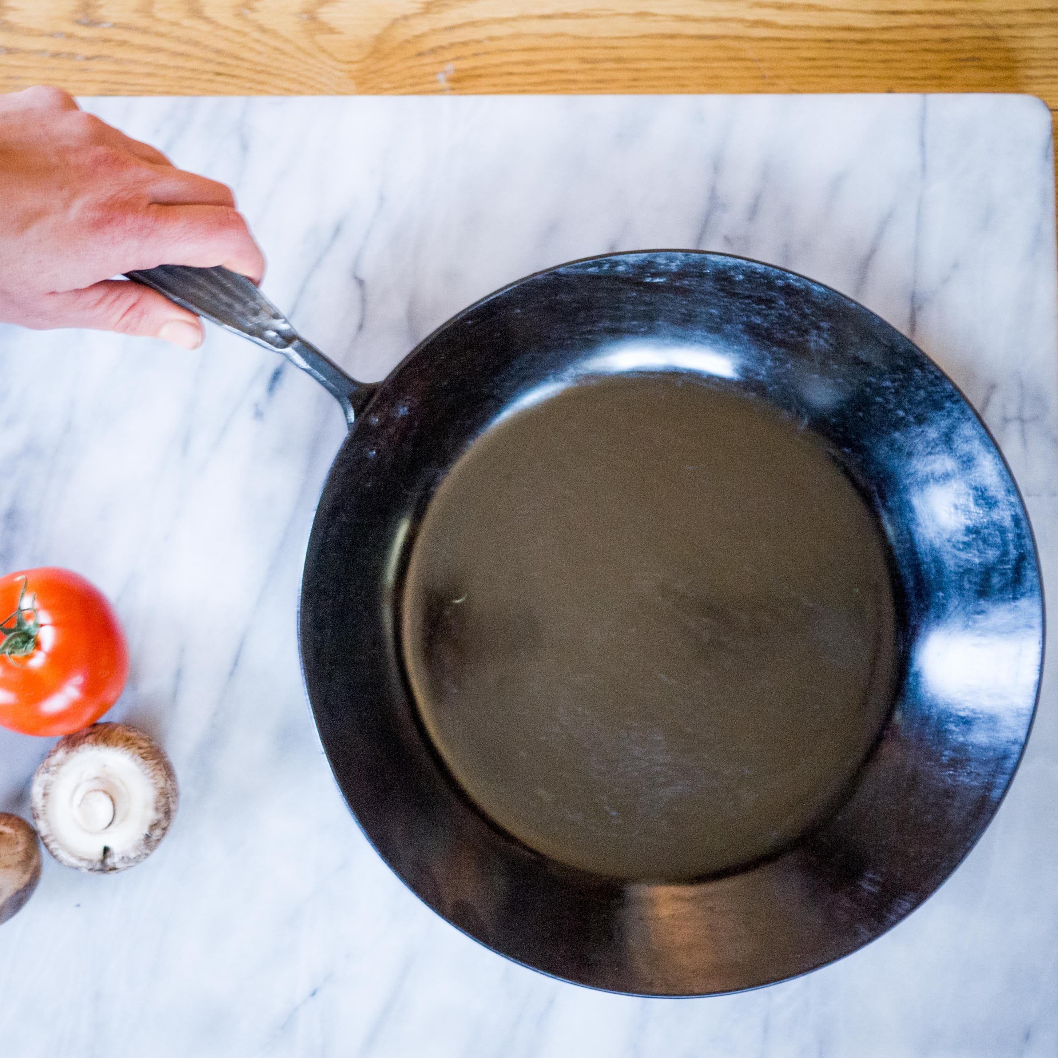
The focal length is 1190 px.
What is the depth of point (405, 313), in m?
0.484
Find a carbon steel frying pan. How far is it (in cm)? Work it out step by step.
Pixel: (663, 619)
Opposite edges: (155, 270), (968, 847)
Apparent size = √((968 - 155)² + (847 - 270)²) = 997 px
Real size ≈ 38.7 cm
Distance = focal length · real size / apparent size = 1190 · 38.7 / 997 = 46.2 cm
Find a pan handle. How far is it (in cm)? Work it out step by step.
Pixel: (252, 324)
Opposite edges: (161, 265), (368, 398)
Apparent size = √((368 - 161)² + (398 - 265)²) = 246 px
Real size ≈ 8.9 cm
Distance = focal length · real size / apparent size = 1190 · 8.9 / 246 = 43.1 cm
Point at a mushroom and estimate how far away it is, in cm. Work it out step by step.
Pixel: (104, 798)
Opposite edges: (63, 863), (143, 733)
Apparent size = √((143 - 63)² + (863 - 733)²) = 153 px
Real size ≈ 5.7 cm
Distance = focal length · real size / apparent size = 1190 · 5.7 / 153 = 44.3 cm
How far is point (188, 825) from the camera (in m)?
0.463
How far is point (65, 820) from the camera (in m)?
0.443
